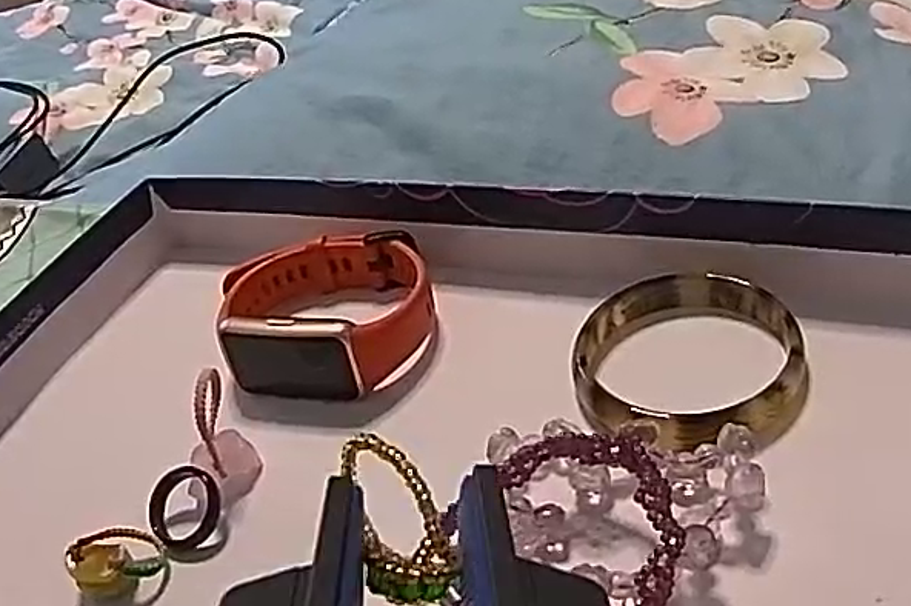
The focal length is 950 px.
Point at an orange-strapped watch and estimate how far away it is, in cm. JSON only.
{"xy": [274, 357], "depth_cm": 26.4}
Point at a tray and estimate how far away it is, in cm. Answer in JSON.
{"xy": [890, 579], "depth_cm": 17.4}
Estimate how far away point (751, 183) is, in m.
0.422
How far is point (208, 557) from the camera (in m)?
0.230
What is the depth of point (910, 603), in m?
0.168
